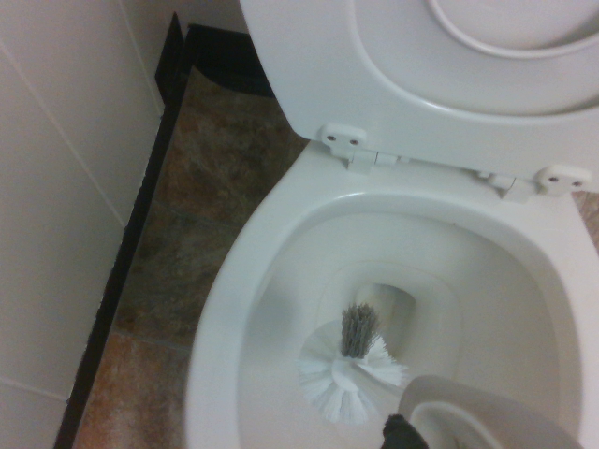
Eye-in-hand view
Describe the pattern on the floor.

The floor has a mottled, stone-like pattern in brown and reddish tones, with faint lines between the tiles.

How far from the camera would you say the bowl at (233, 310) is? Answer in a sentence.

The depth is 464 mm.

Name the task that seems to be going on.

Cleaning a toilet with a brush

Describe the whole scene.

A white toilet with its lid raised stands on a brown tiled floor beside a pale wall with dark trim along its base. A brush with white bristles and a greyish tuft is inside the toilet, and part of a pale gripper or tool shows at the bottom edge.

